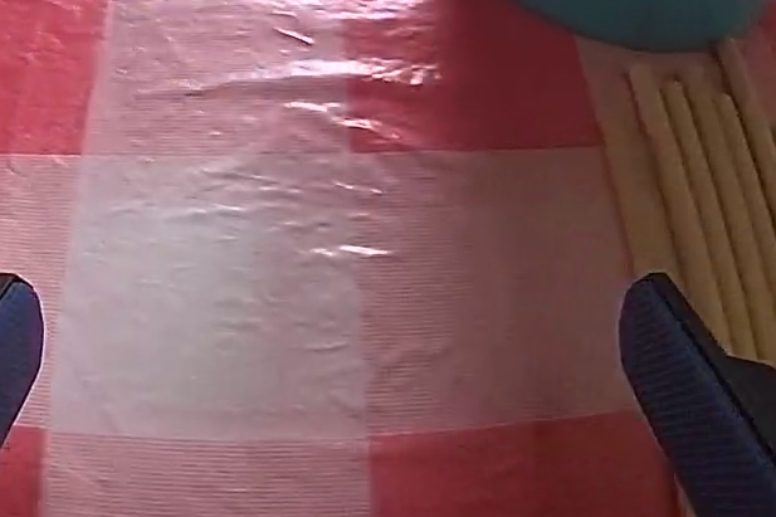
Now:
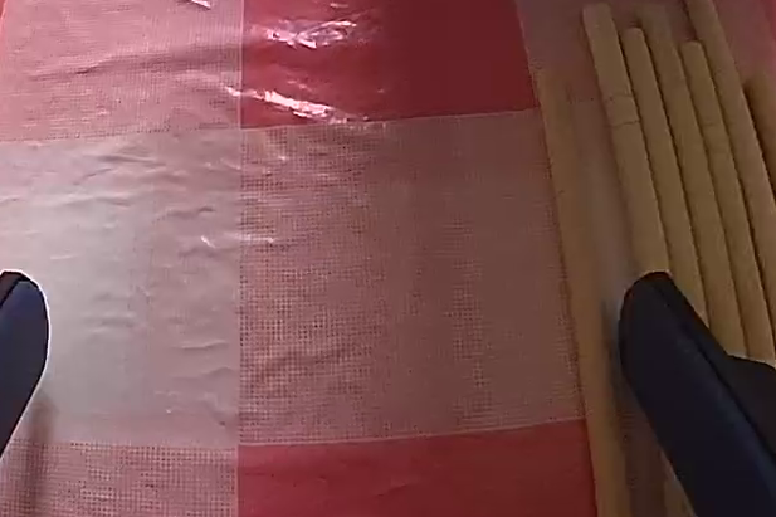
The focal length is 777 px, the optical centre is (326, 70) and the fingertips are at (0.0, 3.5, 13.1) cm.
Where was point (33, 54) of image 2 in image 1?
[138, 75]
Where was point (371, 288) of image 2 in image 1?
[477, 296]
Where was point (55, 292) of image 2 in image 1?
[179, 299]
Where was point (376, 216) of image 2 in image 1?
[479, 234]
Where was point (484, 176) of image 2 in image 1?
[567, 202]
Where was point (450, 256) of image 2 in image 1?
[544, 270]
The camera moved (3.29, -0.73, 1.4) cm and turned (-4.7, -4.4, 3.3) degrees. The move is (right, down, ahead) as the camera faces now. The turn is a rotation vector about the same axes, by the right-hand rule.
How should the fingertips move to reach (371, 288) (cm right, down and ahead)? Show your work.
In image 1: (477, 296)
Lens distortion: small
With the camera's turn undone = (477, 296) rotated by (4.7, 4.4, -3.3) degrees = (547, 221)
Parallax in x = 547 − 371 = 176 px
Pixels from centre = 547 − 326 = 221 px
Depth = (focal length × move right − pixels from centre × move ahead) / parallax = (777 × 3.29 − 221 × 1.4) / 176 = (2556.33 − 309.4) / 176 = 2246.93 / 176 = 12.8 cm
Right of the camera = (x − centre x) × depth / focal length = (371 − 326) × 12.8 / 777 = 0.7 cm
Down from the camera = (y − centre y) × depth / focal length = (288 − 70) × 12.8 / 777 = 3.6 cm
From the fingertips = (right, down, depth) − fingertips = (0.7, 3.6, 12.8) − (0.0, 3.5, 13.1) = (0.7, 0.1, -0.3) cm
Is that point where the fingertips would close? yes
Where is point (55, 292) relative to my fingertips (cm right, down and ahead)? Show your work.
In image 1: (179, 299)
Lens distortion: large, but it mostly cancels out here
With the camera's turn undone = (179, 299) rotated by (4.7, 4.4, -3.3) degrees = (254, 235)
Parallax in x = 254 − 55 = 199 px
Pixels from centre = 254 − 326 = -72 px
Depth = (focal length × move right − pixels from centre × move ahead) / parallax = (777 × 3.29 − (-72) × 1.4) / 199 = (2556.33 − (-100.8)) / 199 = 2657.13 / 199 = 13.4 cm
Right of the camera ≈ -5.0 cm
Down from the camera ≈ 4.1 cm
From the fingertips = (right, down, depth) − fingertips = (-5.0, 4.1, 13.4) − (0.0, 3.5, 13.1) = (-5.0, 0.6, 0.3) cm
Is that point where the fingertips would close? maybe
